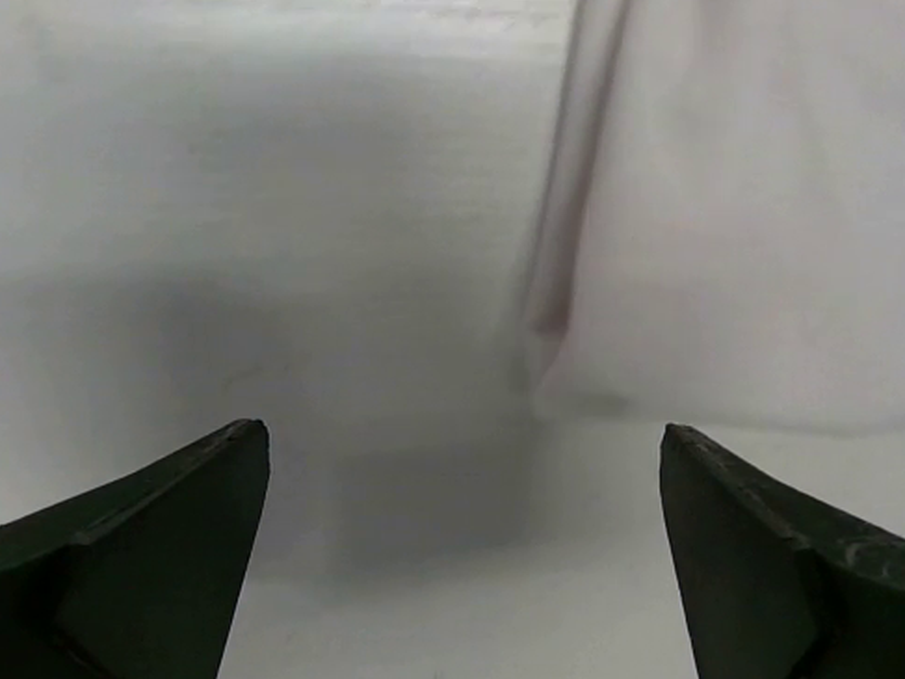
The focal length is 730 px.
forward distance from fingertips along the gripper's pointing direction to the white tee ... 6.8 centimeters
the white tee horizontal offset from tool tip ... 9.1 centimeters right
